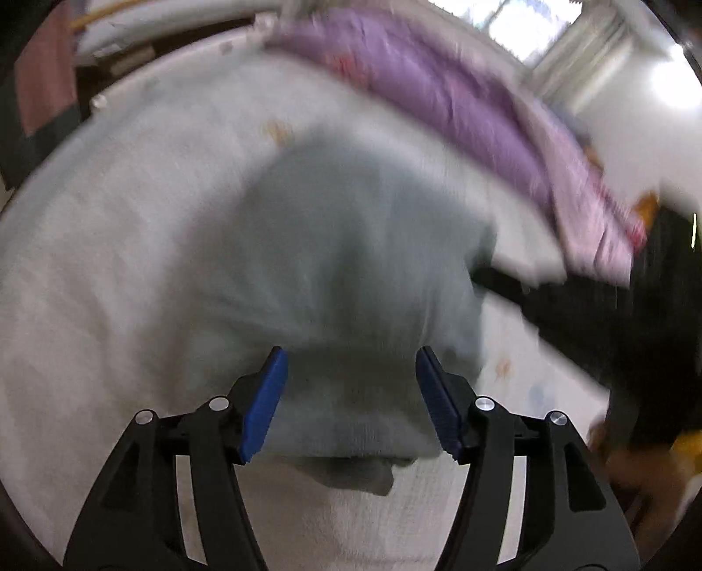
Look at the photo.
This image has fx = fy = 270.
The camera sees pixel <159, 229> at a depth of 15.8 cm.
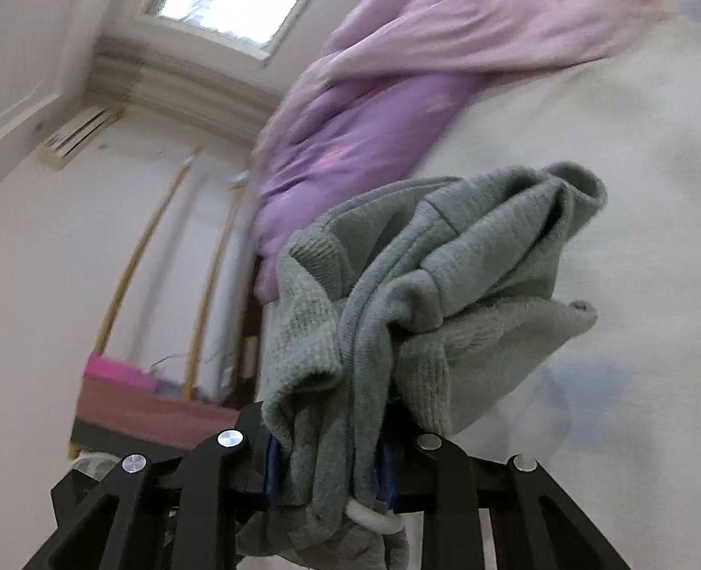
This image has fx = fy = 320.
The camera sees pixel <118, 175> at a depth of 198.7 cm.
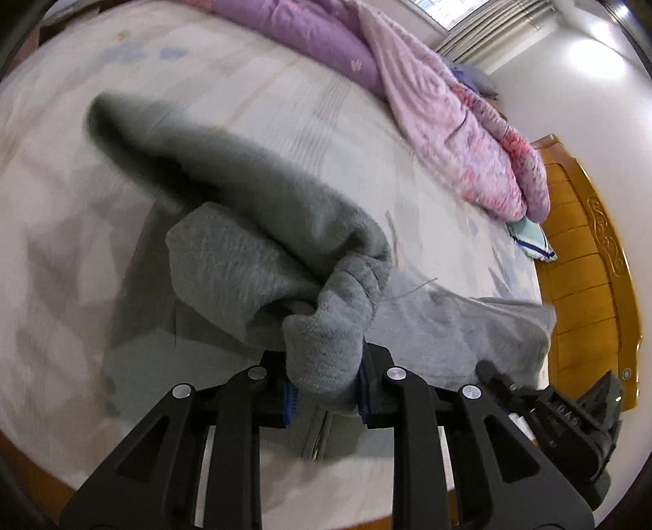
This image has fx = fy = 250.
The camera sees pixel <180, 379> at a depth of 16.8 cm.
